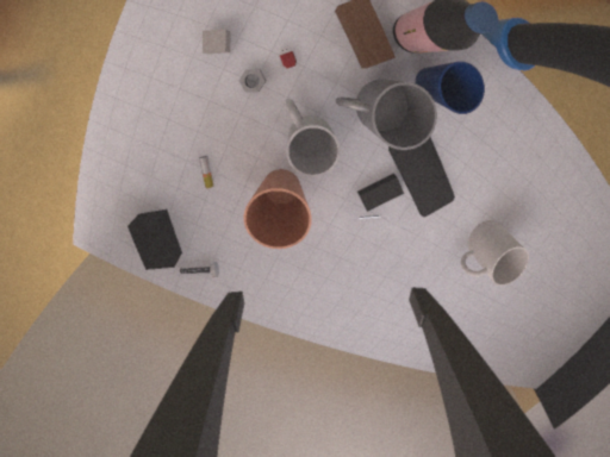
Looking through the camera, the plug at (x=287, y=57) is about 38 centimetres away.
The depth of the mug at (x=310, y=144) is 45 centimetres.
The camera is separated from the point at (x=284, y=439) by 53 centimetres.
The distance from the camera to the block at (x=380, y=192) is 47 centimetres.
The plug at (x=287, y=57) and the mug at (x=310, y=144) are 13 centimetres apart.
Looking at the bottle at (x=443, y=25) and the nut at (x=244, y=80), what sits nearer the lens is the bottle.
